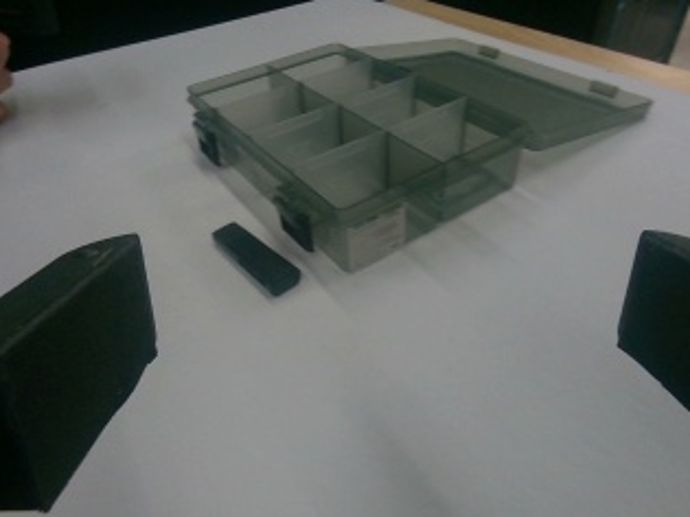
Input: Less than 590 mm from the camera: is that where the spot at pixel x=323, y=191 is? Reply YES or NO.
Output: YES
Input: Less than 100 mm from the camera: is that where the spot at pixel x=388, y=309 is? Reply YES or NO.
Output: NO
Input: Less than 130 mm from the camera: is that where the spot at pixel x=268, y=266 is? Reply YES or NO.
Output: NO
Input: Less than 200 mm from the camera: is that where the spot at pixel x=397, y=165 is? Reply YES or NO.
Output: NO
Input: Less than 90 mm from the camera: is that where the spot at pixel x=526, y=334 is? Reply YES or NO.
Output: NO
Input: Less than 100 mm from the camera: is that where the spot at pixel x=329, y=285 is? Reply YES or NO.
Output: NO
